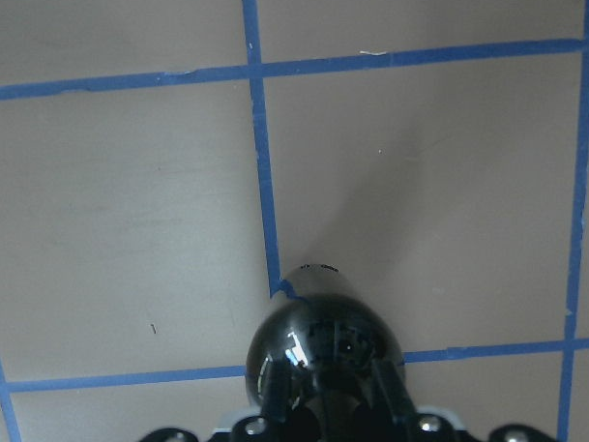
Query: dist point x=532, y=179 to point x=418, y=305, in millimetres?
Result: approximately 131 millimetres
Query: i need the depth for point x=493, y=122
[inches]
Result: approximately 13.1 inches
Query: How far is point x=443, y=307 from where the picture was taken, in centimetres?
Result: approximately 36.4 centimetres
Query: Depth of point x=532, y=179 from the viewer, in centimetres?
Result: approximately 34.1 centimetres
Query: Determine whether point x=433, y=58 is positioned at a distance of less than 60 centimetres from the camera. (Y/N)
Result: Y
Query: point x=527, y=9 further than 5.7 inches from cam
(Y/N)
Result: Y
